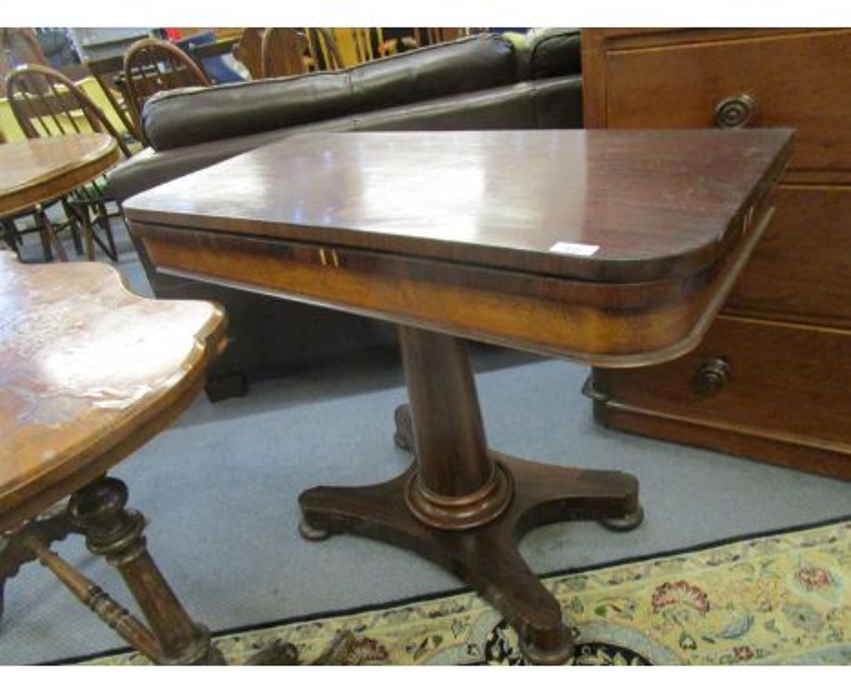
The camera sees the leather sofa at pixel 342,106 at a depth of 2.03 m.
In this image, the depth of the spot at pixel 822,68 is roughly 1.35 m.
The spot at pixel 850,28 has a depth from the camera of 1.30 m.
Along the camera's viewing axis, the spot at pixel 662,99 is 1.48 m out.
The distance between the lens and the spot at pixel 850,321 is 1.50 m.
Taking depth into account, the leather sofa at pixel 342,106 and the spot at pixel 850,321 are 1.20 m apart.
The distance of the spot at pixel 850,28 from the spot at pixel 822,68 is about 0.07 m.
